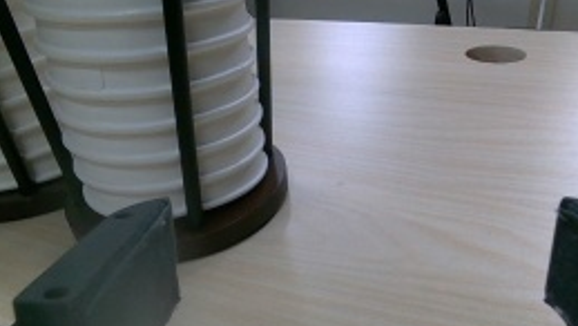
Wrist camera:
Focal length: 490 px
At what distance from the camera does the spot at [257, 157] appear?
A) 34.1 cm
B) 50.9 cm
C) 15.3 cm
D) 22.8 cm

D

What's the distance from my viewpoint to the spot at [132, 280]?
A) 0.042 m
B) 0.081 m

B

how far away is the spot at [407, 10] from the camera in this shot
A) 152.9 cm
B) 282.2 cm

A

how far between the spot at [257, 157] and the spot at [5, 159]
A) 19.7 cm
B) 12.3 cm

B

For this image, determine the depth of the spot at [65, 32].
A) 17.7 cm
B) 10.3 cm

A

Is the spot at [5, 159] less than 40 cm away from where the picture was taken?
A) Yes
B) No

A

